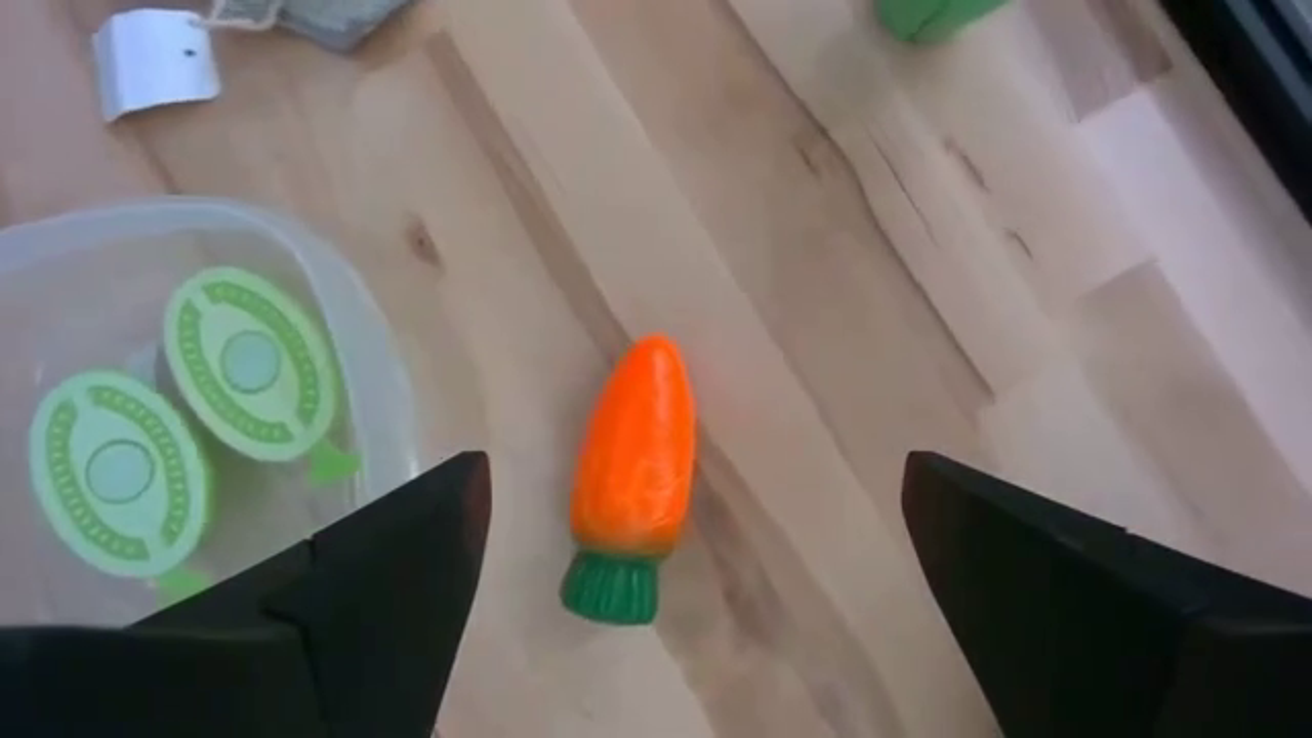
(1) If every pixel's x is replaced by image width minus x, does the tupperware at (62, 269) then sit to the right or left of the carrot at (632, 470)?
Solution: right
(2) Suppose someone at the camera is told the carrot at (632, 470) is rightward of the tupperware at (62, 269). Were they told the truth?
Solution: yes
